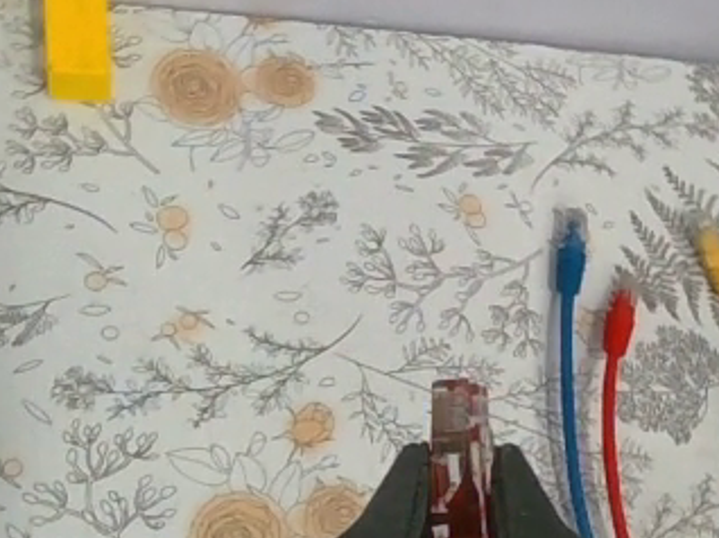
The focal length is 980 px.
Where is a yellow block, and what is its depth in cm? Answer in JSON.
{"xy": [78, 30], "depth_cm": 40.3}
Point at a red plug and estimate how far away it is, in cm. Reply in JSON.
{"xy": [457, 423], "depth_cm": 13.7}
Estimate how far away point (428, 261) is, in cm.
45.5
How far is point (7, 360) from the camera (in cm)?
37.8
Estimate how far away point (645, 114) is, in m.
0.528
